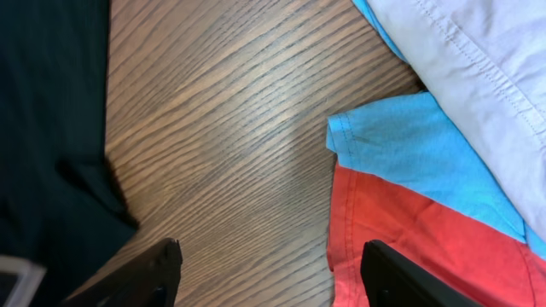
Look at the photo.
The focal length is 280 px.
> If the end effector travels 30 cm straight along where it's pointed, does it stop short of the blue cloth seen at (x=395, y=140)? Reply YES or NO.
NO.
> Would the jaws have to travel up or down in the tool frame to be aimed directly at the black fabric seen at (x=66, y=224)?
Down.
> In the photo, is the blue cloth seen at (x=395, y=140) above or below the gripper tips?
Above.
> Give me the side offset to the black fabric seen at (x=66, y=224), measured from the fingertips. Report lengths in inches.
Left by 8.4 in.
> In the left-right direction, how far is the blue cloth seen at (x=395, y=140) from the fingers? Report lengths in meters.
Right by 0.089 m.
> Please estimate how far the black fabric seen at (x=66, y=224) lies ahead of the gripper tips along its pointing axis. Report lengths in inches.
6.2 in.
